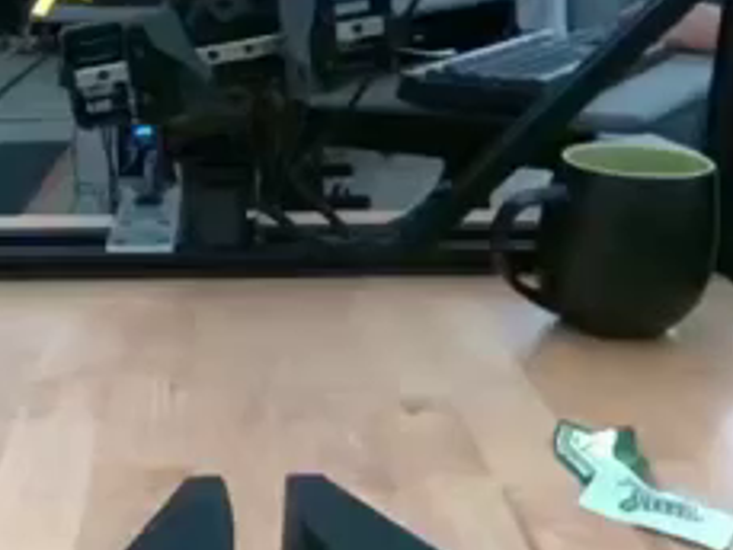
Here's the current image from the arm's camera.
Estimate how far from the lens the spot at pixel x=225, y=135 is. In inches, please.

Approx. 29.1 in

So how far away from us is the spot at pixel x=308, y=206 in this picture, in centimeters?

Approx. 80.8 cm

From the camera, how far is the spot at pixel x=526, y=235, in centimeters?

Approx. 72.1 cm

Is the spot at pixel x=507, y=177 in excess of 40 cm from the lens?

Yes

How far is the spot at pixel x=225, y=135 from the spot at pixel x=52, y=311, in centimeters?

Approx. 17.9 cm

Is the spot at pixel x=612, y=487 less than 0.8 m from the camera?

Yes

